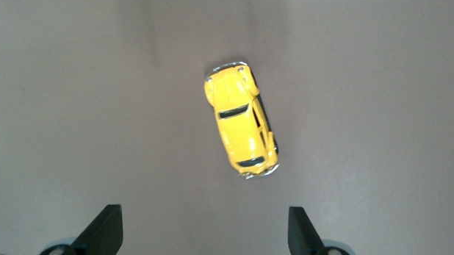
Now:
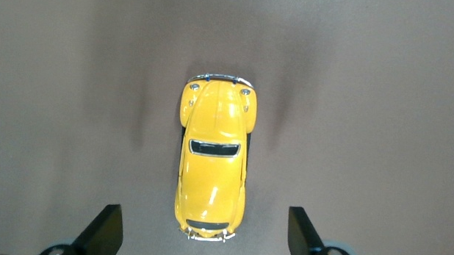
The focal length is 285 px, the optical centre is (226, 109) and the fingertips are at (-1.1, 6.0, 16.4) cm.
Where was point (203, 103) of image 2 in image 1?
[217, 87]
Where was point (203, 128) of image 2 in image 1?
[222, 103]
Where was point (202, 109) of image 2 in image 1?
[218, 91]
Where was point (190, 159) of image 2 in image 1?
[221, 123]
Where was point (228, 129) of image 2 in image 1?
[237, 97]
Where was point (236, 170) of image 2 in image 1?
[251, 120]
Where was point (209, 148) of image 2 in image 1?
[230, 113]
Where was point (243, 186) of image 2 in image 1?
[264, 129]
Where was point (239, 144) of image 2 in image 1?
[248, 103]
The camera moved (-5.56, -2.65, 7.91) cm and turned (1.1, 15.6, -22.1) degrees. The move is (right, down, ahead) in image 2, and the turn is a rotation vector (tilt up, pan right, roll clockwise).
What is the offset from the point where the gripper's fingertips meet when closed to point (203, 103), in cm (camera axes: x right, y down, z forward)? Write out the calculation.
Match in image 1: (217, 87)
Lens distortion: small
Without the rotation = (217, 87) rotated by (-1.1, -15.6, 22.1) degrees = (147, 74)
Disparity in x = 147 - 203 = -56 px
Pixels from centre = 147 - 226 = -79 px
Depth = (focal length * move right - pixels from centre * move ahead) / disparity = (285 * (-5.56) - (-79) * 7.91) / (-56) = (-1584.6 - (-624.89)) / (-56) = -959.71 / (-56) = 17.1 cm
Right of the camera = (x - centre x) * depth / focal length = (203 - 226) * 17.1 / 285 = -1.4 cm
Down from the camera = (y - centre y) * depth / focal length = (103 - 109) * 17.1 / 285 = -0.4 cm
From the fingertips = (right, down, depth) - fingertips = (-1.4, -0.4, 17.1) - (-1.1, 6.0, 16.4) = (-0.3, -6.4, 0.7) cm
Between the fingers? no
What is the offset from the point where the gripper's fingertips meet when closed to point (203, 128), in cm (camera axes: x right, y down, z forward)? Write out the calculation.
Match in image 1: (222, 103)
Lens distortion: small
Without the rotation = (222, 103) rotated by (-1.1, -15.6, 22.1) degrees = (146, 92)
Disparity in x = 146 - 203 = -57 px
Pixels from centre = 146 - 226 = -80 px
Depth = (focal length * move right - pixels from centre * move ahead) / disparity = (285 * (-5.56) - (-80) * 7.91) / (-57) = (-1584.6 - (-632.8)) / (-57) = -951.8 / (-57) = 16.7 cm
Right of the camera = (x - centre x) * depth / focal length = (203 - 226) * 16.7 / 285 = -1.3 cm
Down from the camera = (y - centre y) * depth / focal length = (128 - 109) * 16.7 / 285 = 1.1 cm
From the fingertips = (right, down, depth) - fingertips = (-1.3, 1.1, 16.7) - (-1.1, 6.0, 16.4) = (-0.2, -4.9, 0.3) cm
Between the fingers? no
